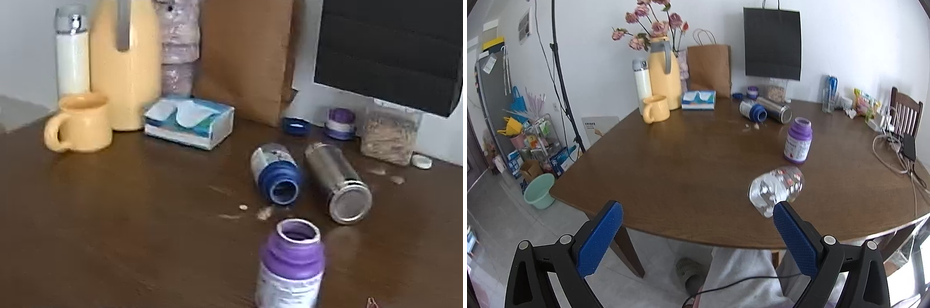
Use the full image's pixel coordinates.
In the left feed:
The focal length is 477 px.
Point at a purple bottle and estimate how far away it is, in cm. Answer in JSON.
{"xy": [291, 273], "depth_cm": 43.6}
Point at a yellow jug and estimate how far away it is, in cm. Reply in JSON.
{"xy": [125, 49], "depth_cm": 79.0}
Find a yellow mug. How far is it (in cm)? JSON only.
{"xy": [79, 124], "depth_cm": 76.6}
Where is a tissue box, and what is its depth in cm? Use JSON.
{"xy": [188, 120], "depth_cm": 79.0}
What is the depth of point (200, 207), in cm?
66.2
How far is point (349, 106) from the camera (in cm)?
92.1
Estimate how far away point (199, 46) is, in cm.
99.3
